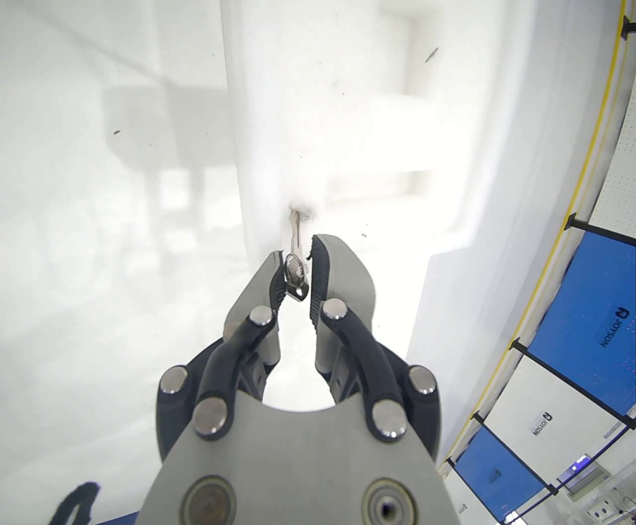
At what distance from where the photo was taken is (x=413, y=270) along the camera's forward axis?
0.266 m

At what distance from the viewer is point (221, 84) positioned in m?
0.127

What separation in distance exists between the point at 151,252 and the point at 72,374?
0.112 meters

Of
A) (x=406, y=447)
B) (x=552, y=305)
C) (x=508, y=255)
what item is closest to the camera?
(x=406, y=447)

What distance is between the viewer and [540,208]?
158.4 centimetres

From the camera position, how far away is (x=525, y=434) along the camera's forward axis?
8.364ft

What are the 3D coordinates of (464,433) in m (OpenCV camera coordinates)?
(2.495, 2.801, 3.426)

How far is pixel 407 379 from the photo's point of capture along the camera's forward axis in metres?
0.069

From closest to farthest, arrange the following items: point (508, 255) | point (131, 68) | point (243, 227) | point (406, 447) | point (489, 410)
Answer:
point (406, 447), point (131, 68), point (243, 227), point (508, 255), point (489, 410)

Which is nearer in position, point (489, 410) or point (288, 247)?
point (288, 247)

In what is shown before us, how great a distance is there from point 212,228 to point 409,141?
0.472 ft

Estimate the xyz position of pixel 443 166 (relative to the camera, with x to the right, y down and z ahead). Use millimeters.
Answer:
(105, -66, 174)

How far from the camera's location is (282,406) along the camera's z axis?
273 mm

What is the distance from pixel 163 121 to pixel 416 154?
157 millimetres

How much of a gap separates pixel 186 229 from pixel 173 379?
0.347ft

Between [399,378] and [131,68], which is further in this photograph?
[131,68]

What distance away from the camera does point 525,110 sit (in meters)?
1.122

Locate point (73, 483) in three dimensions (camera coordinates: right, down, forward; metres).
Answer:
(-0.226, 0.226, 0.202)

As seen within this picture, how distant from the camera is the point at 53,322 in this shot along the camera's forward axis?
143mm

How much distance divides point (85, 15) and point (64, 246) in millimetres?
117

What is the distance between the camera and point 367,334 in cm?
7.9

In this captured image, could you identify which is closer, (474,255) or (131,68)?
(131,68)

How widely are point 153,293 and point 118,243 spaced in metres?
0.041
